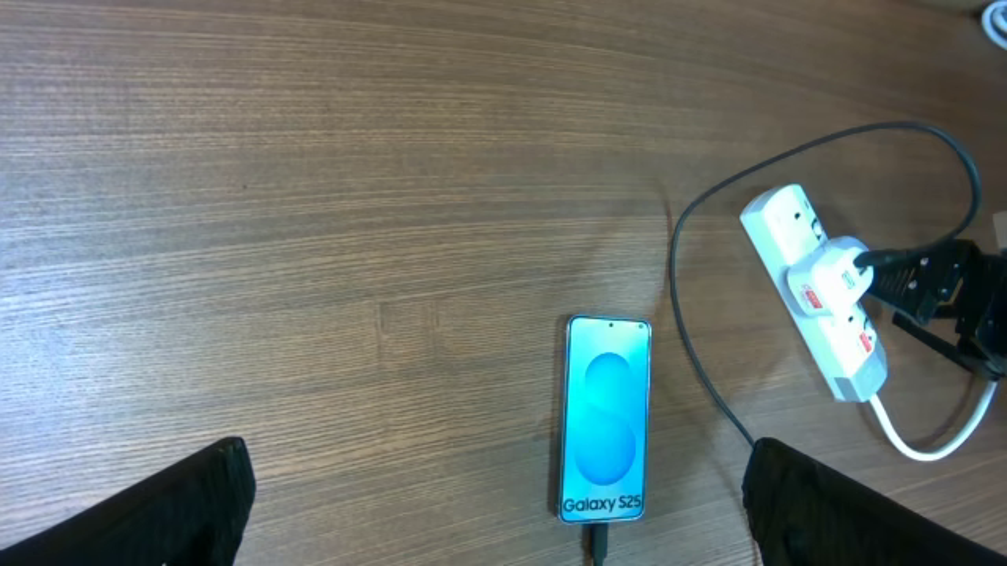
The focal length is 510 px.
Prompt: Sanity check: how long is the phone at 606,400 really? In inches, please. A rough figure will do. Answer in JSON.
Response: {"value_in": 6}

